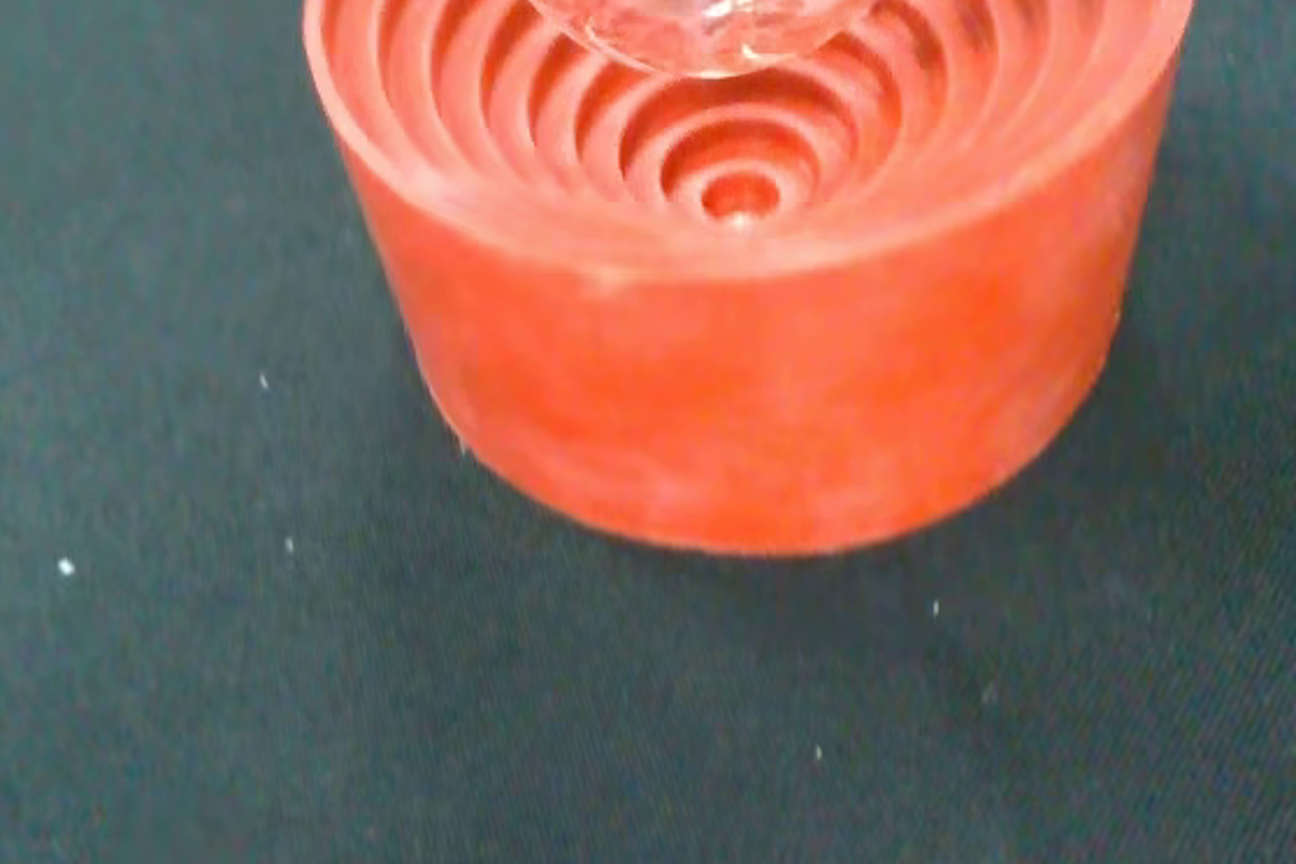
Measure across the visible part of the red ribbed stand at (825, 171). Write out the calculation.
Actual size ≈ 8.3 cm
Opposite edges: (388, 274), (1168, 92)
Apparent size = √((1168 − 388)² + (274 − 92)²) = 801 px
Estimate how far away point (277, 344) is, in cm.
19.5
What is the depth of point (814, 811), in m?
0.15
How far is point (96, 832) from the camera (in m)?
0.15
